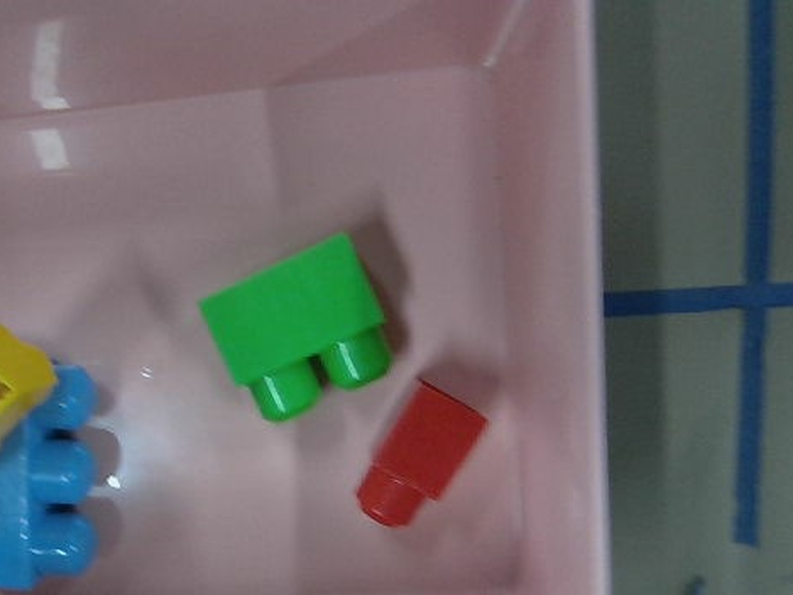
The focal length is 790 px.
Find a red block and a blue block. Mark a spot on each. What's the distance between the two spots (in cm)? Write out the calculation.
Red block: at (437, 430), depth ≈ 30.7 cm
Blue block: at (16, 531), depth ≈ 31.9 cm
Difference in the image plane ≈ 17.3 cm
Depth difference = 31.9 − 30.7 = 1.2 cm
Distance = √(difference in the image plane² + depth difference²) = √(17.3² + 1.2²) = 17.3 cm
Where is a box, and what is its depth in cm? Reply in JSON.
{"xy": [58, 169], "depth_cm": 33.2}
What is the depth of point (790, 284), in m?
0.312
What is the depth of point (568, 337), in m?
0.244
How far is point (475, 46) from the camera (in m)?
0.305
